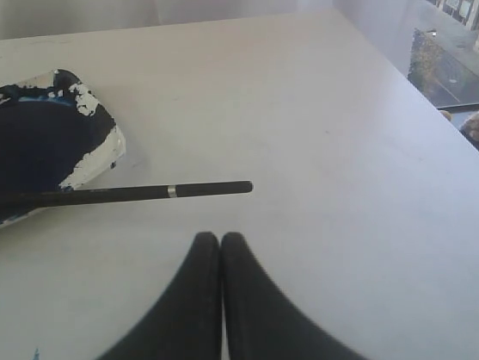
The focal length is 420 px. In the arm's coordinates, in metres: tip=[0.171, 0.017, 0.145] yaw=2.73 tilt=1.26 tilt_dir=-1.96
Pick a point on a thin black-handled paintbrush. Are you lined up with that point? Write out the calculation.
Thin black-handled paintbrush: at (43, 200)
Going straight down, the gripper lands: below the picture
Error right in the picture ≈ -0.136 m
Error up in the picture ≈ 0.163 m
Picture right, in the arm's axes = (cos(yaw), sin(yaw)) = (cos(2.73), sin(2.73)) = (-0.916, 0.400)
Picture up, in the arm's axes = (-sin(yaw), cos(yaw)) = (-0.400, -0.916)
Move = error right * picture right + error up * picture up = -0.136 * (-0.916, 0.400) + 0.163 * (-0.400, -0.916) = (0.059, -0.204) m
Goal = tip + move = (0.171, 0.017) + (0.059, -0.204) = (0.230, -0.187) m
Length of the move = sqrt(0.059^2 + (-0.204)^2) = 0.212 m
Lined up (within 0.02 m)? 0.212 >= 0.02, so no
